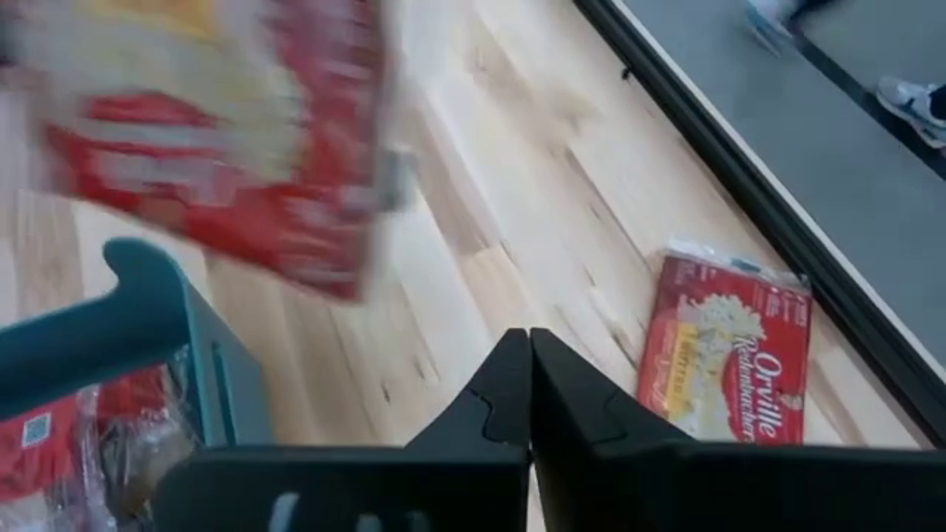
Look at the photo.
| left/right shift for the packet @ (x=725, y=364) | 152 mm to the right |
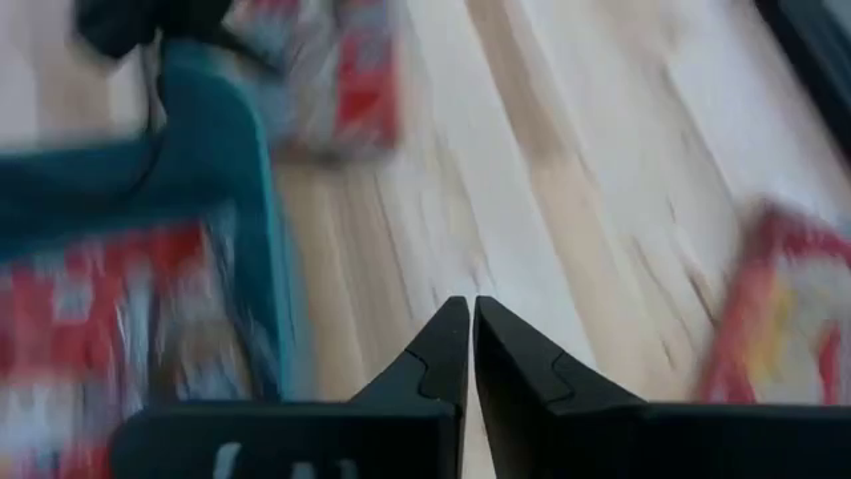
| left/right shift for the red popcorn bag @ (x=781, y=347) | 192 mm to the right |
